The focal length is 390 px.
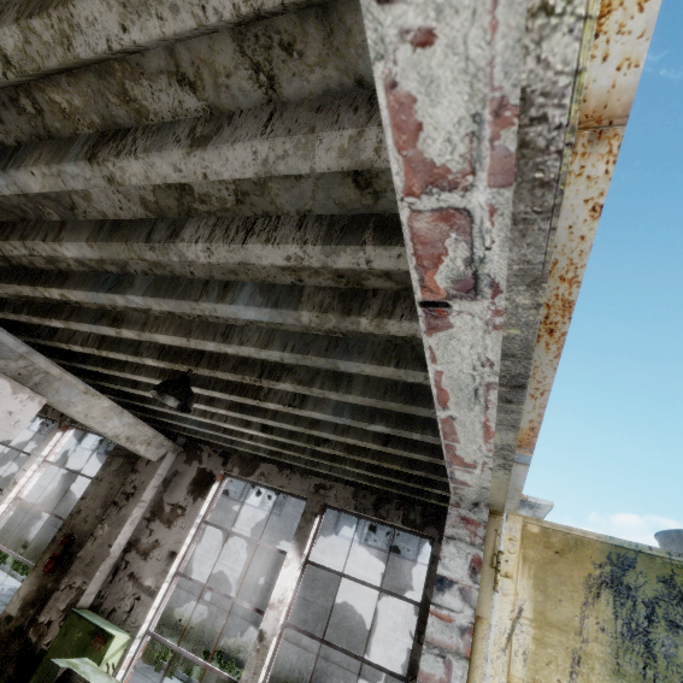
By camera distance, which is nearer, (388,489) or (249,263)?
(249,263)

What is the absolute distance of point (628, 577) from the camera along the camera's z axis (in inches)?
73.1

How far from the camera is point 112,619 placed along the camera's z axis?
570 centimetres

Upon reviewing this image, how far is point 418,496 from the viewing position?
5075 millimetres

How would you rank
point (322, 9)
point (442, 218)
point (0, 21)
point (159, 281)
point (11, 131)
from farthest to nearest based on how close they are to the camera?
point (159, 281), point (11, 131), point (0, 21), point (322, 9), point (442, 218)

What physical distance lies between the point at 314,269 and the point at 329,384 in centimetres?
126

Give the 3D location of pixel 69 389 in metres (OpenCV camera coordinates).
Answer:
(-3.70, 0.66, 5.32)

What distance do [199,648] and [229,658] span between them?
4.86ft

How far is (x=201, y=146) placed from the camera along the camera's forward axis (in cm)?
165

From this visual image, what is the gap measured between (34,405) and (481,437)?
5.55 meters

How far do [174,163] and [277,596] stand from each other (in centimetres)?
554

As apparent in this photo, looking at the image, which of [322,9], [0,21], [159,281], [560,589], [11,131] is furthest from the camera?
[159,281]

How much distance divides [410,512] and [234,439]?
2.81m

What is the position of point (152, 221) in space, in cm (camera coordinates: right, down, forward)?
(-118, -75, 243)

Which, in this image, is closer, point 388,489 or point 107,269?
point 107,269

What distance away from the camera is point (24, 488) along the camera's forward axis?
7.87 m

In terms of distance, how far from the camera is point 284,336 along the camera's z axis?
3.00 metres

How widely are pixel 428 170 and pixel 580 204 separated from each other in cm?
134

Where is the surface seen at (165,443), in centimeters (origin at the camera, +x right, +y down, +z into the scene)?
(-309, 180, 684)

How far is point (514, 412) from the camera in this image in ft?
4.28

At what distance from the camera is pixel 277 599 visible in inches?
207

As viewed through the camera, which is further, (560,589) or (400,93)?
(560,589)

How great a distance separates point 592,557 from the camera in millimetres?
1953
